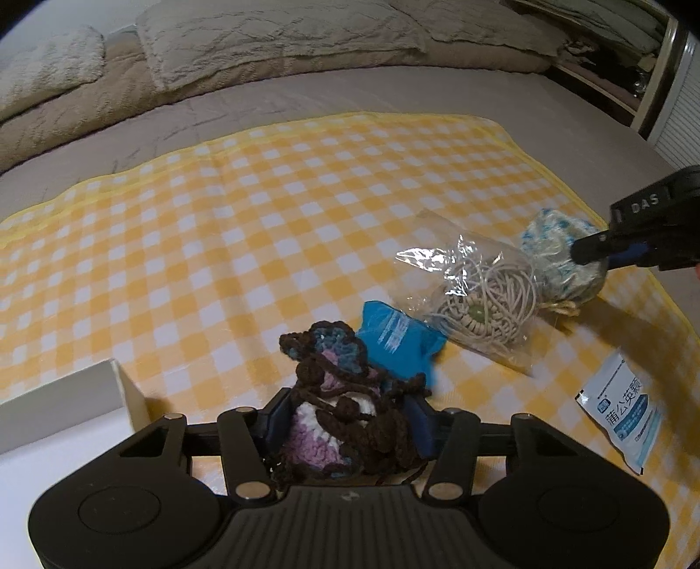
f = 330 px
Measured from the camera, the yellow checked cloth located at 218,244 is 26 cm away.
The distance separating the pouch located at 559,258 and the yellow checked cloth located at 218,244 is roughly 28 cm.
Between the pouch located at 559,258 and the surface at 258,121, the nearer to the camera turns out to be the pouch located at 559,258.
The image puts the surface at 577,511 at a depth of 4 cm.
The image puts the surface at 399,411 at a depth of 13 cm.
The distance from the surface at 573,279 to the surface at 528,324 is 5 cm.
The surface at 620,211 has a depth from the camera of 14 cm.
